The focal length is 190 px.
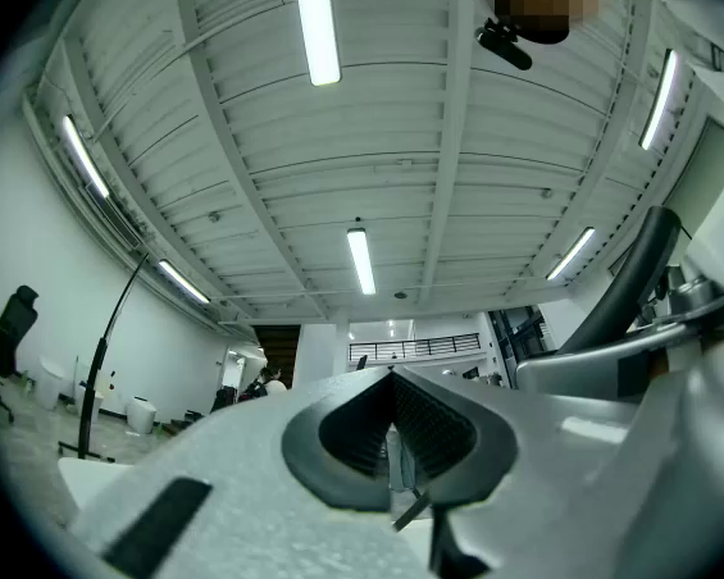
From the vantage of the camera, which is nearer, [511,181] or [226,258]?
[511,181]

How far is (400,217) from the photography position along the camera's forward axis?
2.018 metres

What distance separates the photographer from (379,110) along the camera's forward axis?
1.145 meters

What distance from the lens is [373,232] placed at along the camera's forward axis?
223.1 cm

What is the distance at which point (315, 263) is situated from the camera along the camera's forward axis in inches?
108.56

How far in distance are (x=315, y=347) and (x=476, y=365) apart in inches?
255.12

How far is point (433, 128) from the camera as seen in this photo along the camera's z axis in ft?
3.983

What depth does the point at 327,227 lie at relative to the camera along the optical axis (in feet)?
7.165

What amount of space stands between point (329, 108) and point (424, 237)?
1.718 metres

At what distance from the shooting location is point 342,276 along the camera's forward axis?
300.3 cm

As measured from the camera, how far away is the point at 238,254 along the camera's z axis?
2.621m

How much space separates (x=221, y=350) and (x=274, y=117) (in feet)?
18.152

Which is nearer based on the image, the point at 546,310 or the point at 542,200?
the point at 542,200

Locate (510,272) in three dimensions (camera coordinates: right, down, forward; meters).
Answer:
(2.615, -0.274, 2.824)

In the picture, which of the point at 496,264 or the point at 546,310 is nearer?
the point at 496,264

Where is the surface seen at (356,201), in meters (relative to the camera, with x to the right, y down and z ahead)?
(-0.066, -0.901, 1.874)

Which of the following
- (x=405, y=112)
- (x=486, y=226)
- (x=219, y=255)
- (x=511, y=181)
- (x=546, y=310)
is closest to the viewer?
(x=405, y=112)

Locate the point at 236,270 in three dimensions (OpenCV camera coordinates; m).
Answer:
(-2.083, -0.279, 2.962)

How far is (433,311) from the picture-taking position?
3552 millimetres

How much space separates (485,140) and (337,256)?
2166 mm

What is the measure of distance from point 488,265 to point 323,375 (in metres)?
3.995

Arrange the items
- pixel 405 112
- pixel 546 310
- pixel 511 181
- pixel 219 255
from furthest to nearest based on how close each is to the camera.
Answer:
1. pixel 546 310
2. pixel 219 255
3. pixel 511 181
4. pixel 405 112

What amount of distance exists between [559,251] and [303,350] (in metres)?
5.011
